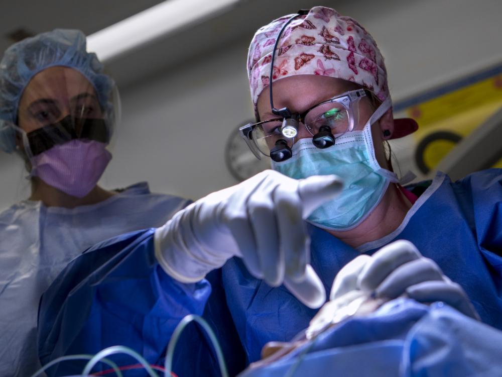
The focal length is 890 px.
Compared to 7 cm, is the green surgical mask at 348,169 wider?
yes
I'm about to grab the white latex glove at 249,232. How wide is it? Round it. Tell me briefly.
The white latex glove at 249,232: about 10 cm.
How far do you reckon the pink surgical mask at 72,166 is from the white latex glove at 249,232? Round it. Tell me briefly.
Around 58 cm, point to point.
